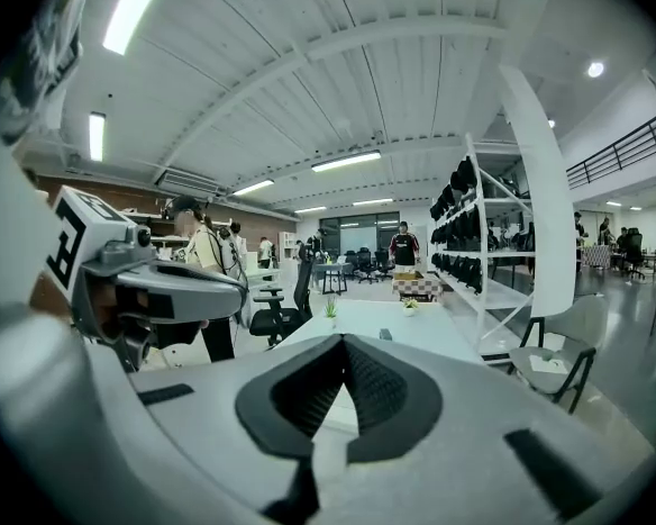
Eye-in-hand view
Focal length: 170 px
(1) Is it more than 0.4 m from the camera to the table at (420, 326)? Write 1 for yes and 0 for no.
Solution: 1
(2) Can you tell me whether the surface at (353, 132) or the stapler at (384, 334) is closer to the camera?
Solution: stapler at (384, 334)
(3) Find the distance between the surface at (289, 228) and the camera. Report lengths in m. Just the number.
Solution: 5.61
(4) What's farther from the viewpoint: the surface at (269, 145) or the surface at (371, 121)?
Solution: surface at (269, 145)
(5) Distance of the surface at (371, 121) relative to the surface at (269, 145)? Report lengths in m. Just the number.
Solution: 1.72
(6) How far is the surface at (194, 162) from where the picture was taken? Report lengths in m. Just the number.
Solution: 2.56
(7) If you stretched a string from the table at (420, 326) straight to the stapler at (384, 334), how long would it be? Report lengths in m. Just the number.
Solution: 0.24
(8) Which is nearest the camera out of the surface at (321, 117) and the surface at (216, 166)?
Solution: surface at (321, 117)
